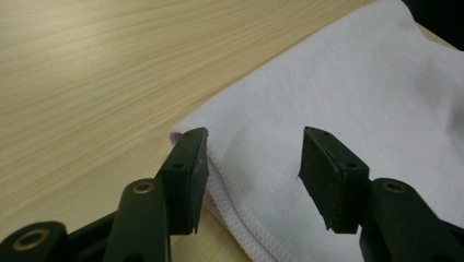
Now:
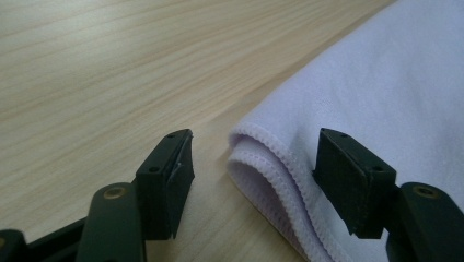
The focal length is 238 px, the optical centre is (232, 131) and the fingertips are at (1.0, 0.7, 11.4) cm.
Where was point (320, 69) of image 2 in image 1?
[256, 77]
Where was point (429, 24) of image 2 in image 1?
[369, 39]
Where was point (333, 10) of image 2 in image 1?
[283, 27]
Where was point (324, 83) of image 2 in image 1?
[258, 89]
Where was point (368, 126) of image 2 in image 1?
[298, 126]
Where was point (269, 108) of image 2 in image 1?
[202, 110]
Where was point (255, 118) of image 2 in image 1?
[189, 119]
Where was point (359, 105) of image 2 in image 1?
[292, 108]
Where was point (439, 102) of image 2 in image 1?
[368, 104]
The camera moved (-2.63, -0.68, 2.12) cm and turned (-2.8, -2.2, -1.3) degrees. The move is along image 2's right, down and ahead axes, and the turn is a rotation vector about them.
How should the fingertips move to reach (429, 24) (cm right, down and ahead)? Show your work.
Match in image 1: (369, 39)
Lens distortion: small
Without the rotation = (369, 39) rotated by (2.8, 2.2, 1.3) degrees = (387, 26)
Disparity in x = 387 - 429 = -42 px
Pixels from centre = 387 - 232 = 155 px
Depth = (focal length × move right - pixels from centre × move ahead) / disparity = (238 × (-2.63) - 155 × 2.12) / (-42) = (-625.94 - 328.6) / (-42) = -954.54 / (-42) = 22.7 cm
Right of the camera ≈ 19.0 cm
Down from the camera ≈ -10.3 cm
From the fingertips = (right, down, depth) - fingertips = (19.0, -10.3, 22.7) - (1.0, 0.7, 11.4) = (18.0, -11.0, 11.3) cm
Is that point where the fingertips would close? no
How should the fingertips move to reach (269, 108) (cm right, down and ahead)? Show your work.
Match in image 1: (202, 110)
Lens distortion: small
Without the rotation = (202, 110) rotated by (2.8, 2.2, 1.3) degrees = (212, 98)
Disparity in x = 212 - 269 = -57 px
Pixels from centre = 212 - 232 = -20 px
Depth = (focal length × move right - pixels from centre × move ahead) / disparity = (238 × (-2.63) - (-20) × 2.12) / (-57) = (-625.94 - (-42.4)) / (-57) = -583.54 / (-57) = 10.2 cm
Right of the camera = (x - centre x) × depth / focal length = (269 - 232) × 10.2 / 238 = 1.6 cm
Down from the camera = (y - centre y) × depth / focal length = (108 - 131) × 10.2 / 238 = -1.0 cm
From the fingertips = (right, down, depth) - fingertips = (1.6, -1.0, 10.2) - (1.0, 0.7, 11.4) = (0.6, -1.7, -1.2) cm
Is that point where the fingertips would close? no
